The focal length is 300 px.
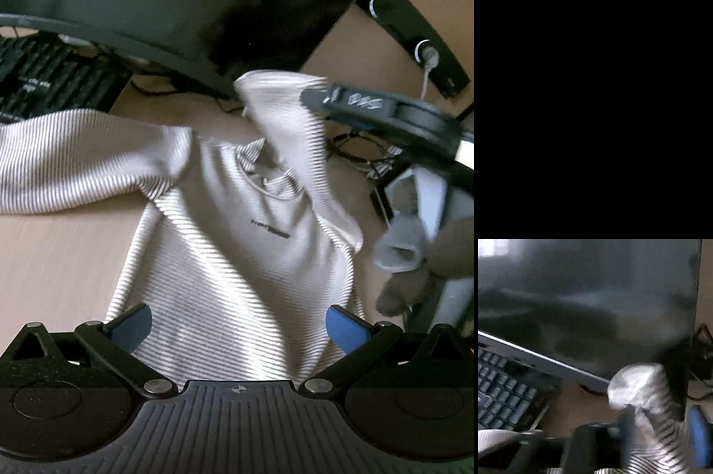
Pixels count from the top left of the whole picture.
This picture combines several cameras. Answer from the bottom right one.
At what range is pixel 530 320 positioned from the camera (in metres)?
0.302

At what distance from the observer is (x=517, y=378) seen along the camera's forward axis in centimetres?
42.5

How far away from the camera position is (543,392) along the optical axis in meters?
0.416

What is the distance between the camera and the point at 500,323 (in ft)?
1.092

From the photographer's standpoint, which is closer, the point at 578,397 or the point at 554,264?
the point at 554,264

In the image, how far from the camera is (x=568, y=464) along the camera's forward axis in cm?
7.5

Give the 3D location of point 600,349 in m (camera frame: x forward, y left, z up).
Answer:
(0.267, -0.004, 0.006)

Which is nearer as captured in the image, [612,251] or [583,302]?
[612,251]

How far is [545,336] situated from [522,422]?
0.136m

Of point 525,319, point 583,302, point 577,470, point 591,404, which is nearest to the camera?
point 577,470

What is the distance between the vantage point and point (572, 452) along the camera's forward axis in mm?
82

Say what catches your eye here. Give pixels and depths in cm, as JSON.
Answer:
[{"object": "sleeve", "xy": [646, 390], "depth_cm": 14.8}]

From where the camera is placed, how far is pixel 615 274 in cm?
22.7

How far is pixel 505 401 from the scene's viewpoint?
387mm

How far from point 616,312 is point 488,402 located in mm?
244

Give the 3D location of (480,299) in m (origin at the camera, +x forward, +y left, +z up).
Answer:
(0.339, 0.142, 0.066)

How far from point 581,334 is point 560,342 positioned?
3.0 centimetres

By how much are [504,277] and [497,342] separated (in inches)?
3.37
